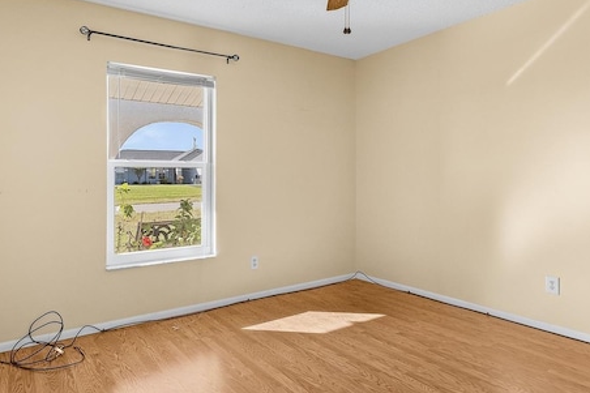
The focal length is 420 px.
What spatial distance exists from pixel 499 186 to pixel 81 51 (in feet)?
11.5

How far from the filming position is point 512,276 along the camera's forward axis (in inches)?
140

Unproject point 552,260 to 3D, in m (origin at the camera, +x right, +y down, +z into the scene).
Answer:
(1.90, 0.47, 3.31)

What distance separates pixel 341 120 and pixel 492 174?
170 cm

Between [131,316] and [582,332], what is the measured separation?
334cm

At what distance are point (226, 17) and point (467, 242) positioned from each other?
9.39 ft

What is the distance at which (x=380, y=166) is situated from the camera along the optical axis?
181 inches

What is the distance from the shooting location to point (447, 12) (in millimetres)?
3482

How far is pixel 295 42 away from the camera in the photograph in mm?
4139

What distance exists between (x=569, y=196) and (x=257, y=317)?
253 centimetres

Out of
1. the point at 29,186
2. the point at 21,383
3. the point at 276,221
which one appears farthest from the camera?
the point at 276,221

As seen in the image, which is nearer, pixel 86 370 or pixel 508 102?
pixel 86 370

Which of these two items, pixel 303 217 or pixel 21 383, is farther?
pixel 303 217

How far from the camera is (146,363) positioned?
8.71 feet

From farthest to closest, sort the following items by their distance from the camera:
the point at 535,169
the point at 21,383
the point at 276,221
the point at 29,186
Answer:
the point at 276,221
the point at 535,169
the point at 29,186
the point at 21,383

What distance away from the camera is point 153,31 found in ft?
10.9

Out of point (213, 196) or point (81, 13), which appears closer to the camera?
point (81, 13)

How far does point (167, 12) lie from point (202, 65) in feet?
1.77

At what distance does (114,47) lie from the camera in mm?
3127

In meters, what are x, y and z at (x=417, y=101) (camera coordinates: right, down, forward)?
(1.20, -0.95, 4.19)

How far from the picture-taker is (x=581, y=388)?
250 cm

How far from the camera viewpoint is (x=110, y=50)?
3.11 metres

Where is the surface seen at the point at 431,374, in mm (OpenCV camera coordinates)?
(801, 1050, 2632)
